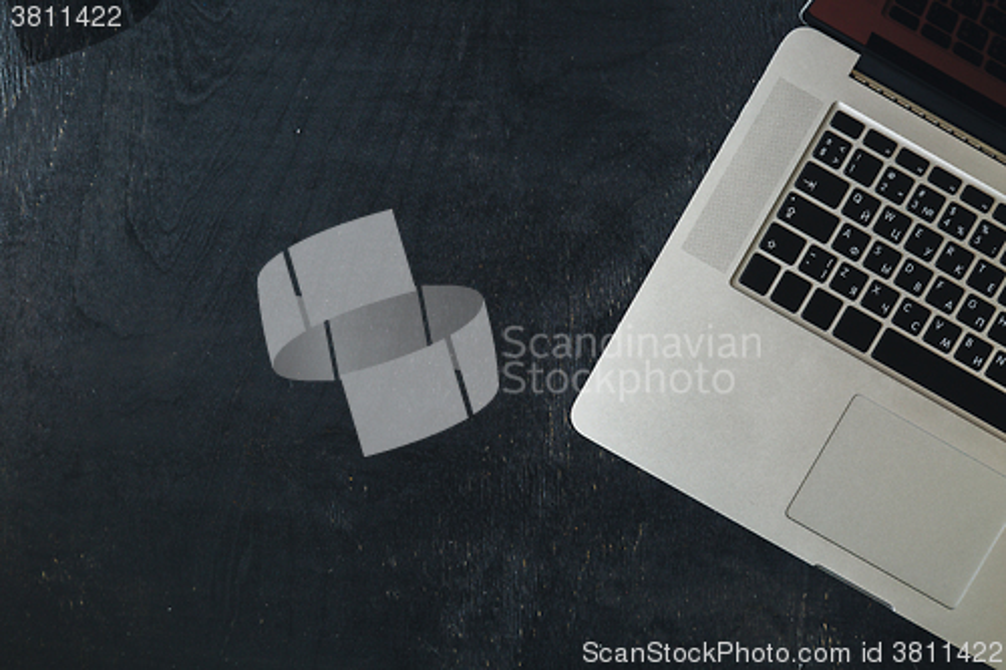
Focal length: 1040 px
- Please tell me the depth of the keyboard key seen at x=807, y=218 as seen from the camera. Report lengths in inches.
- 21 in
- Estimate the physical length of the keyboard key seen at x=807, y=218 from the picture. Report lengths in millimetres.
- 29 mm
